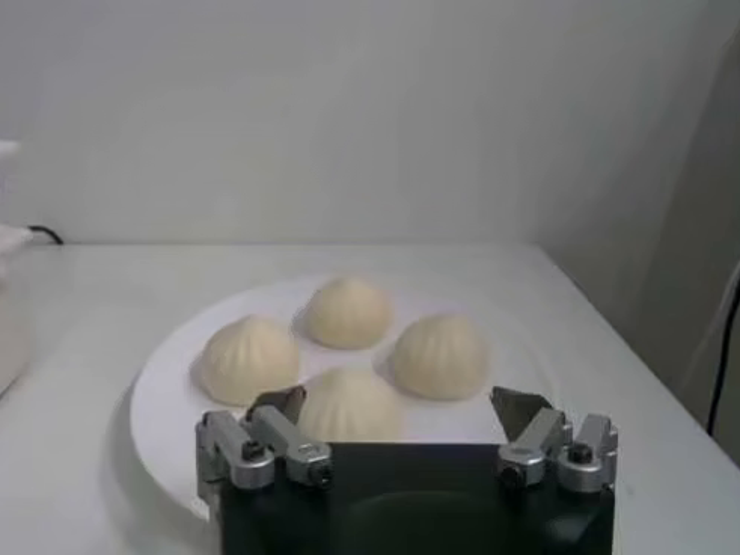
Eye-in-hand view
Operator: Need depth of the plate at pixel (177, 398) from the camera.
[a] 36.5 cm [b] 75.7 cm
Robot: a
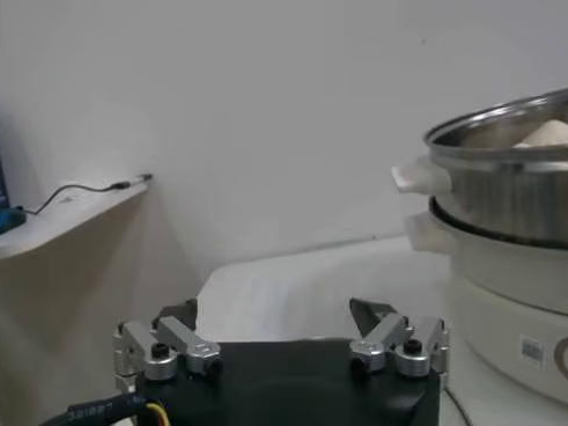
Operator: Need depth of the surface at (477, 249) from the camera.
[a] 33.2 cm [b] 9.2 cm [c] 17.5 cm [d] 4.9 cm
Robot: a
